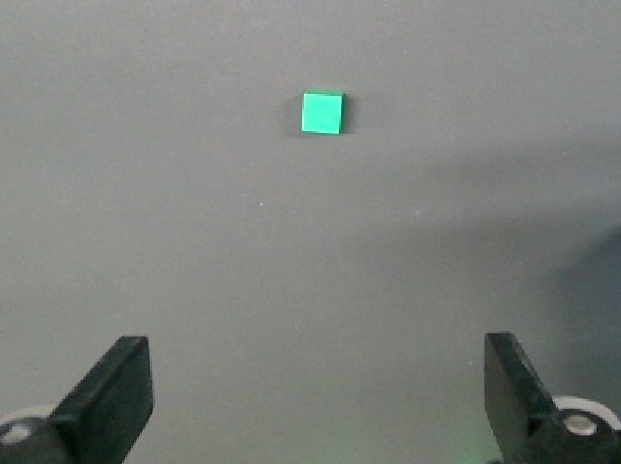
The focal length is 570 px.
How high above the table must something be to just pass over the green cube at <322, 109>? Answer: 29 mm
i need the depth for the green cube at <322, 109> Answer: 530 mm
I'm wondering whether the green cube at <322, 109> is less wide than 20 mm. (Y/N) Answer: N
